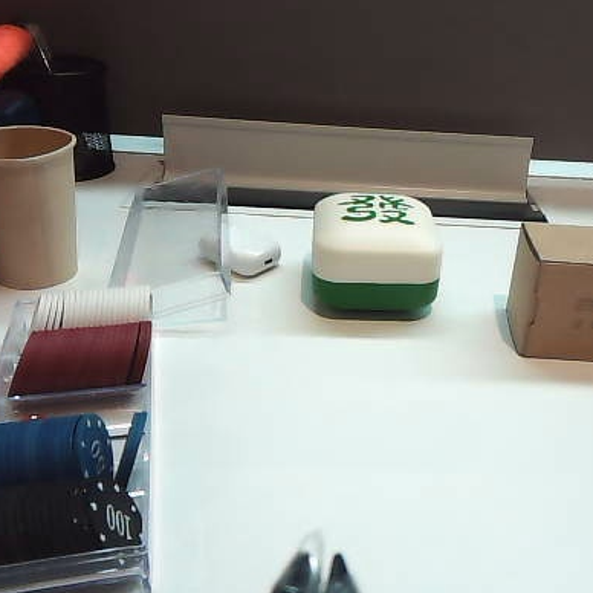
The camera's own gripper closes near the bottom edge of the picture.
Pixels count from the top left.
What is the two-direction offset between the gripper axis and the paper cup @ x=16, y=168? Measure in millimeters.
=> left 220 mm; down 55 mm
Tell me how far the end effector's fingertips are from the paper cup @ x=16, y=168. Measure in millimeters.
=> 415 mm
